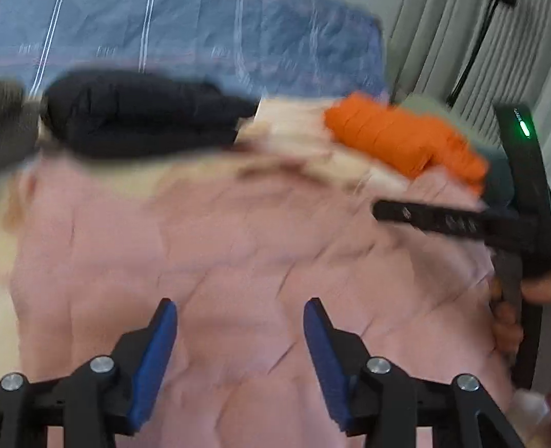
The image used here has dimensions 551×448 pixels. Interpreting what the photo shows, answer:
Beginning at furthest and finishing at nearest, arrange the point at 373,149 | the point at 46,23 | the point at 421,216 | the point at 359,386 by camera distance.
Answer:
the point at 46,23
the point at 373,149
the point at 421,216
the point at 359,386

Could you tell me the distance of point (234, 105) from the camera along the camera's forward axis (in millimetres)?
376

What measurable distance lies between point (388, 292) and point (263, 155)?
0.26 meters

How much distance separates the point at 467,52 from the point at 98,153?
1542mm

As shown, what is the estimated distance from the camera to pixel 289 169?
383 millimetres

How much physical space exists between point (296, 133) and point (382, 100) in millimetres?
752

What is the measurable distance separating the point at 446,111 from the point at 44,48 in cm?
147.9

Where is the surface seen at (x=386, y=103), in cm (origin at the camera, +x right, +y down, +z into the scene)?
(47.3, -49.4, 119.2)

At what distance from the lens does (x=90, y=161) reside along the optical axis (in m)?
0.29

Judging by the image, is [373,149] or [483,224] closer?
[483,224]

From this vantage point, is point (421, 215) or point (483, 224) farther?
point (421, 215)

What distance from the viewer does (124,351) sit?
0.08 metres

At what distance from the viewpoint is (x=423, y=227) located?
0.658ft

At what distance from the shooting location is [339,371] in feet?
0.26

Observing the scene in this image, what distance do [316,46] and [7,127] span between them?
1.09 metres

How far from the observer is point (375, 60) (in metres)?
1.17

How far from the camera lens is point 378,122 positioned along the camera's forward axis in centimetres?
55.7

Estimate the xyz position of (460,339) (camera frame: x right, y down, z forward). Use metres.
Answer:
(0.130, 0.078, 0.180)

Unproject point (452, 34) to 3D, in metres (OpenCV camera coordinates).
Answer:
(0.874, -0.888, 1.130)

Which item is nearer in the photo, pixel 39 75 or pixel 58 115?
pixel 58 115

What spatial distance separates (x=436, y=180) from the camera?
36.4 centimetres

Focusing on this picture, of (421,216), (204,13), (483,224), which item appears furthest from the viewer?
(204,13)

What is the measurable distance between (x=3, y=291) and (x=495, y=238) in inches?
12.85
